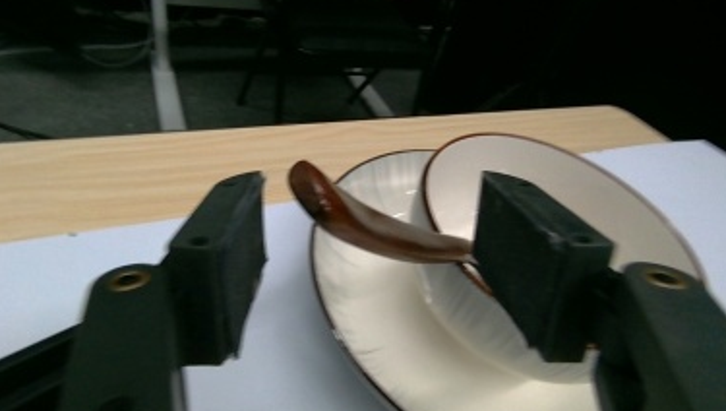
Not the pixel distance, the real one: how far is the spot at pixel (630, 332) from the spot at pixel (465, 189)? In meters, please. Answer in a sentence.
The distance of the spot at pixel (630, 332) from the spot at pixel (465, 189) is about 0.143 m.

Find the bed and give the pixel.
I don't see any bed in this image.

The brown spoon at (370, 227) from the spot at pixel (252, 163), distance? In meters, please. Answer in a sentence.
The actual distance between the brown spoon at (370, 227) and the spot at pixel (252, 163) is close to 0.225 m.

